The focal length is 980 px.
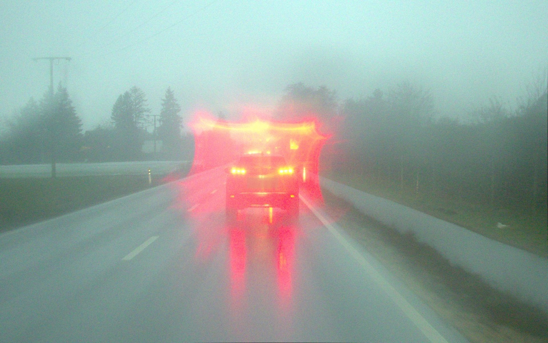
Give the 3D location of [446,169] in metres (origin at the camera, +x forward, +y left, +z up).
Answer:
(44.35, -7.90, -0.04)

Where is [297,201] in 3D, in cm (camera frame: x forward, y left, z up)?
(2218, -57, -76)

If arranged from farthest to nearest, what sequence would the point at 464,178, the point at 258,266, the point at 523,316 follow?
1. the point at 464,178
2. the point at 258,266
3. the point at 523,316

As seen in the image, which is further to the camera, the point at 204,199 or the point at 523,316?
the point at 204,199

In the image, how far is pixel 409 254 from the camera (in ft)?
53.4

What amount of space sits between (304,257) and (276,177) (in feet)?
6.28

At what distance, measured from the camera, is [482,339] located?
8.50 metres

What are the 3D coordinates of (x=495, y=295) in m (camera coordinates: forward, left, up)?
(11.69, -2.66, -1.52)

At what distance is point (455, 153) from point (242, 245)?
80.7 ft

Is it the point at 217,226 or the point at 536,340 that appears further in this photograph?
the point at 217,226

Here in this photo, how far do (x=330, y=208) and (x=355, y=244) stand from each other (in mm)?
5859

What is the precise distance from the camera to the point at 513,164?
3194 cm

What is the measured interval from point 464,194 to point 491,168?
2.62 meters

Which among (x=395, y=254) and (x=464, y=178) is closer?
(x=395, y=254)

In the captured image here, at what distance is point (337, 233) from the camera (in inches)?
767

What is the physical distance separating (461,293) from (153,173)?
4261 cm

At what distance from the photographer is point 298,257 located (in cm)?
2221

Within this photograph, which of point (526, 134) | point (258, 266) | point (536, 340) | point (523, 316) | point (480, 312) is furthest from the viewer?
point (526, 134)

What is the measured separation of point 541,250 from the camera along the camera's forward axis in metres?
18.1

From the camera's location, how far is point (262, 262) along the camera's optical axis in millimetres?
22148

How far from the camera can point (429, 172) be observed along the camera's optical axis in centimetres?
4699

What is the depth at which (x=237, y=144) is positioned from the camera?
22.1 metres

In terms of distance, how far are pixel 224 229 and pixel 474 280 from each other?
10.1m
